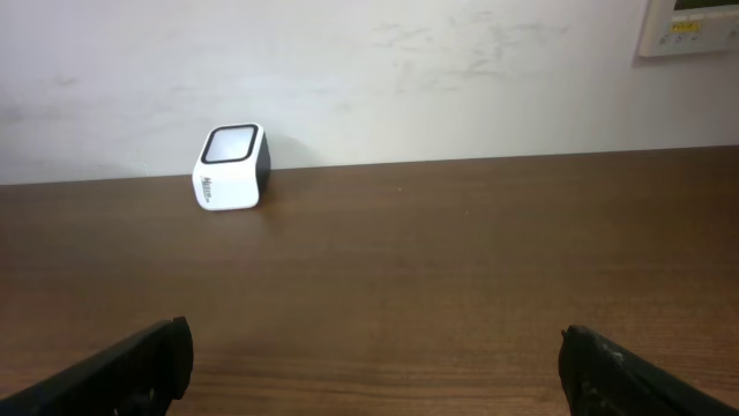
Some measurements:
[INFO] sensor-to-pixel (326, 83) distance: 22.7 in
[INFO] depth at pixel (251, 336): 12.7 in
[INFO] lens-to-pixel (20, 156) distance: 26.9 in
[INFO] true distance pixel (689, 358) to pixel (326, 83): 20.6 in
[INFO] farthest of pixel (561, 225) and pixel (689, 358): pixel (561, 225)
